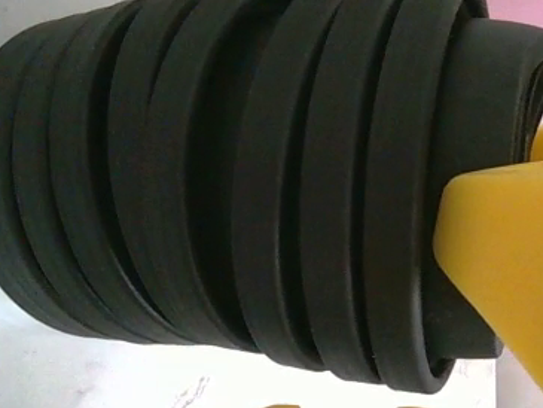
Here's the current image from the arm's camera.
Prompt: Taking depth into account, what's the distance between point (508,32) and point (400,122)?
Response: About 3.0 cm.

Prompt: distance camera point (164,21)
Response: About 11.9 cm.

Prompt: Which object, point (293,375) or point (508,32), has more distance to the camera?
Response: Point (293,375).

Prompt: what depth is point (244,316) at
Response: About 10.7 cm.

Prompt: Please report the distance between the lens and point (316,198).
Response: About 9.8 cm.

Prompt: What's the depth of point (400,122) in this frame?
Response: About 9.5 cm.

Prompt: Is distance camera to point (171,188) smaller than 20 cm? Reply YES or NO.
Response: YES.

